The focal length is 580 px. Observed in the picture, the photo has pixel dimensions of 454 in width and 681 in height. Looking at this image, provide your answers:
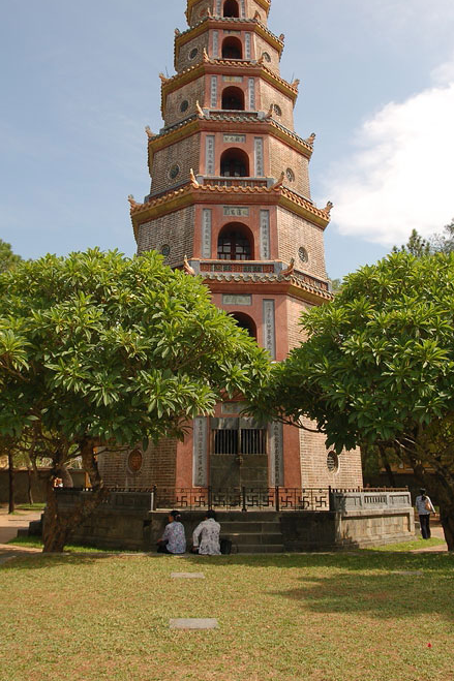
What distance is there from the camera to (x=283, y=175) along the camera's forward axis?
21749 mm

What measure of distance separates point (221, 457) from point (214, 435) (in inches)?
28.1

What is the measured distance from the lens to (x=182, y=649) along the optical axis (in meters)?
6.30

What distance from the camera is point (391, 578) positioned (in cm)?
1065

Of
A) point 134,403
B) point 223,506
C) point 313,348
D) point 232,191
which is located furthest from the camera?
point 232,191

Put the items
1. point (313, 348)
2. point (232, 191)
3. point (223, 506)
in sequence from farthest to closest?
point (232, 191), point (223, 506), point (313, 348)

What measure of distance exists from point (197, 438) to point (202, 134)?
1165 centimetres

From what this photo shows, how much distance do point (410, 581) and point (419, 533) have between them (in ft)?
41.7

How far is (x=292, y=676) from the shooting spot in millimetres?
5521

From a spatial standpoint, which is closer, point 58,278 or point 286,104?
point 58,278

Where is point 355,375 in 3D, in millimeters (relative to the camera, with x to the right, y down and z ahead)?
(2864, 777, 13147)

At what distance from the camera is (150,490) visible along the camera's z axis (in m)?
17.8

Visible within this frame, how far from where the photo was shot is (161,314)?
12.3 metres

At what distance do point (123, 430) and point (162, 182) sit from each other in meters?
14.1

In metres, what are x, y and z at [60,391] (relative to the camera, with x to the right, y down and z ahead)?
(-3.40, 1.03, 11.89)

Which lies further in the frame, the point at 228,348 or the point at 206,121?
the point at 206,121

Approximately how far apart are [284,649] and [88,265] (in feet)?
29.4

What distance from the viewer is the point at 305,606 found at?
27.6ft

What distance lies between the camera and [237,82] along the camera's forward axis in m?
23.4

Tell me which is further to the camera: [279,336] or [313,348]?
[279,336]

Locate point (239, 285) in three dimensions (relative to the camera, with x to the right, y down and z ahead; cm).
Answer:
(42, -188, 1982)

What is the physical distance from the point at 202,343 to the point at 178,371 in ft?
2.64

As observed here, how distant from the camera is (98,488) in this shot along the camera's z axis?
1351 centimetres
